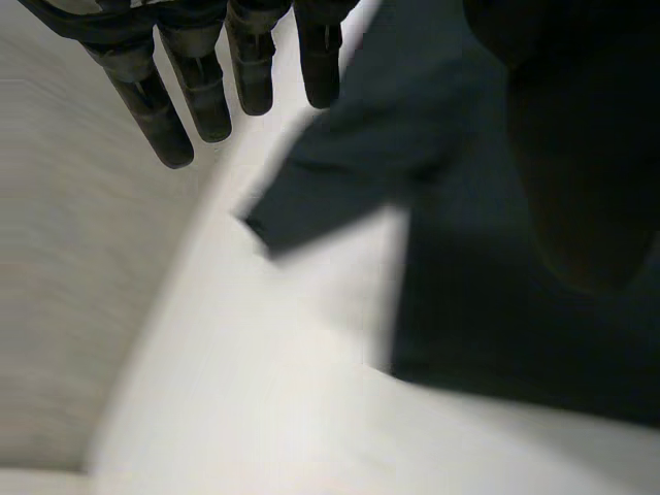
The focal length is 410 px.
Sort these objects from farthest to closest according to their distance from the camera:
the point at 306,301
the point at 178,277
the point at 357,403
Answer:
the point at 178,277 > the point at 306,301 > the point at 357,403

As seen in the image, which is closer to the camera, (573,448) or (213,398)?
(573,448)

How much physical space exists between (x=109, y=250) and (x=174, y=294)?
0.605ft

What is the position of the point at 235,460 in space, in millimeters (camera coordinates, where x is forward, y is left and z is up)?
(335, 79, -175)

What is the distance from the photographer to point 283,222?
0.44 meters

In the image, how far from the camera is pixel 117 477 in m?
0.50

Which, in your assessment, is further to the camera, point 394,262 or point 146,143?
point 146,143

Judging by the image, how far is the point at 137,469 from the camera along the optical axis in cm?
46.6

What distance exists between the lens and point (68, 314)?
66.4 centimetres

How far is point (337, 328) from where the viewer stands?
31.0 cm

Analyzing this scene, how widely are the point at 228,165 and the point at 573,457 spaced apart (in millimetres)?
601

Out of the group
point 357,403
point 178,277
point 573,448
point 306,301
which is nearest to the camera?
point 573,448

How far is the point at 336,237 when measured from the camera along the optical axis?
360 mm

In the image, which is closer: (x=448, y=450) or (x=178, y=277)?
(x=448, y=450)

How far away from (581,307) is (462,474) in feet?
0.33

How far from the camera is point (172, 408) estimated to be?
0.46m

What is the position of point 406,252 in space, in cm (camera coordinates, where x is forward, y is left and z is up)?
(29.0, -5.4, -0.1)

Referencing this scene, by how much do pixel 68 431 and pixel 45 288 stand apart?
0.25 meters

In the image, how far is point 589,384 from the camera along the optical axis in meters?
0.18

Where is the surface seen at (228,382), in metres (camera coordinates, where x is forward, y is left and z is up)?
(0.393, 0.100, -0.128)

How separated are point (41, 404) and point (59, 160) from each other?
1.305ft

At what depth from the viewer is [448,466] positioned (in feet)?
0.68

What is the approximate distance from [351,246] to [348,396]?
0.12 m
